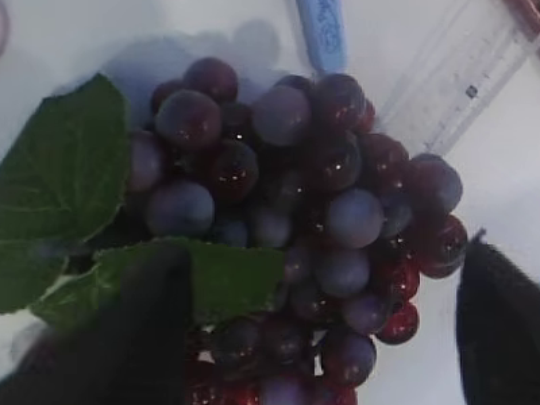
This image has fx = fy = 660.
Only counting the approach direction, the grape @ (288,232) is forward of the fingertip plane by 8.8 centimetres.
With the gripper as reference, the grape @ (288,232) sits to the left.
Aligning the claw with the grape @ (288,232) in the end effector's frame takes 1.2 centimetres to the left and 4.2 centimetres down.
